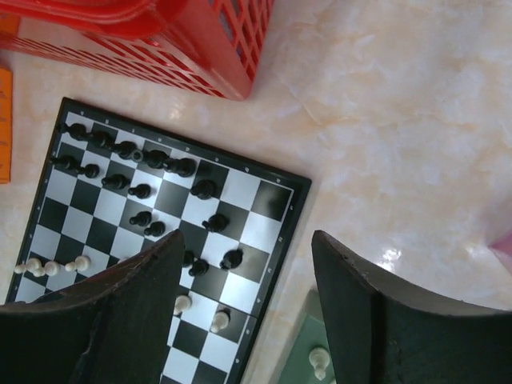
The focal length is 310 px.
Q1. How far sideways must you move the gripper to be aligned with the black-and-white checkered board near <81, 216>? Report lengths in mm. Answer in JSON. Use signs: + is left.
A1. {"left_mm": 183}

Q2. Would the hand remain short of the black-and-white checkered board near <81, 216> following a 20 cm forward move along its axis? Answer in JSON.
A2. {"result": false}

